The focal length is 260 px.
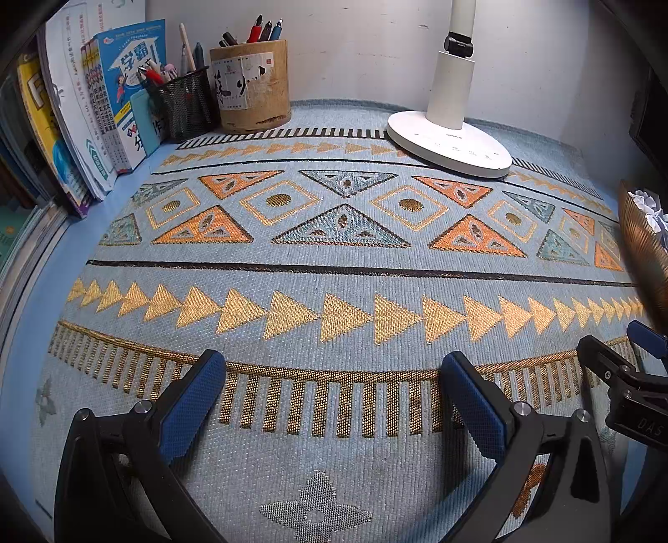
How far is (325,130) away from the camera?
10.60 inches

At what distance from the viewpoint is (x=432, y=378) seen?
0.356 feet

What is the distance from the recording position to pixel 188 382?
0.079m

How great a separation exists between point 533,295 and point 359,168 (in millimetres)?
176

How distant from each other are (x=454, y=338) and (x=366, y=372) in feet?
0.164

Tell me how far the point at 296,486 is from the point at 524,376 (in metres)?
0.127

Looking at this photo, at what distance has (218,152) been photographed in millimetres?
245

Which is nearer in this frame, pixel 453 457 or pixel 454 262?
pixel 453 457

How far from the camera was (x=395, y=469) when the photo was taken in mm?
85

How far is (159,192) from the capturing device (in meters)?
0.204

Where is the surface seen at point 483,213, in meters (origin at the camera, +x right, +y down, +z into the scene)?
(0.128, -0.055, 0.183)

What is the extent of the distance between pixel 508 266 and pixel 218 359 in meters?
0.187

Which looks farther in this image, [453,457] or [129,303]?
[129,303]

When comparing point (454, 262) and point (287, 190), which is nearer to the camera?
point (454, 262)

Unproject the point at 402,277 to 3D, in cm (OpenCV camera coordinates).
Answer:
(4.1, -0.1, 14.4)

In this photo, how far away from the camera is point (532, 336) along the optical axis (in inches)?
4.64

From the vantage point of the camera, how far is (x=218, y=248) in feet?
0.517

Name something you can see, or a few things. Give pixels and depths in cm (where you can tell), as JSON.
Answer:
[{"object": "ribbed bowl", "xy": [645, 251]}, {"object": "patterned mat", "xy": [334, 267], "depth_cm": 14.7}, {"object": "wooden pen pot", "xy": [251, 82], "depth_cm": 21.7}, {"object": "mesh pen cup", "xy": [184, 105]}]
